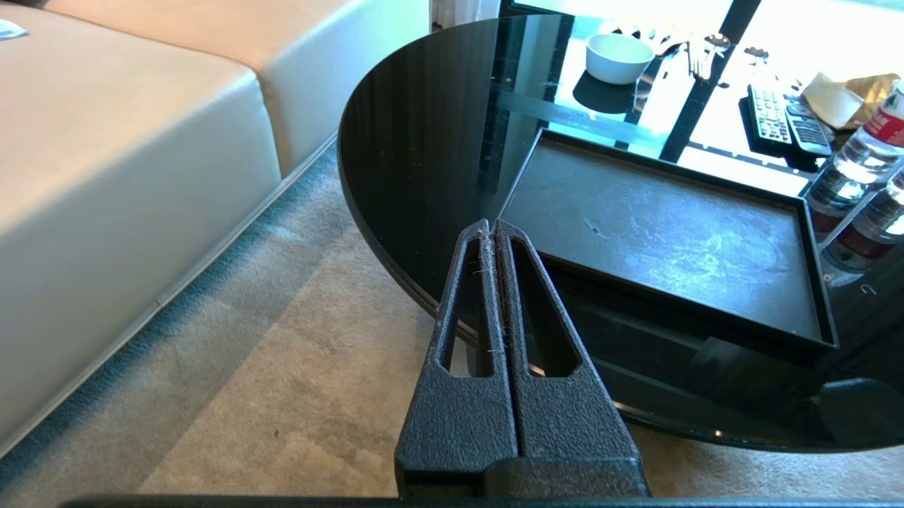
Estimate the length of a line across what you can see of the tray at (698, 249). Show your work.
True size ≈ 35.4 cm
Edge pixels: (512, 191), (824, 288)
Apparent size = √((824 − 512)² + (288 − 191)²) = 327 px
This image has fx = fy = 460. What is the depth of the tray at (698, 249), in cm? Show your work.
Distance from the camera = focal length × true size / apparent size = 460 × 35.4 / 327 = 49.8 cm
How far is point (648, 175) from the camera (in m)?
0.622
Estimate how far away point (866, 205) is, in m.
0.619
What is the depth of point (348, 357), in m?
0.907
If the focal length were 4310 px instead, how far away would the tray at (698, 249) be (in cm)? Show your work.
Distance from the camera = focal length × true size / apparent size = 4310 × 35.4 / 327 = 466.6 cm
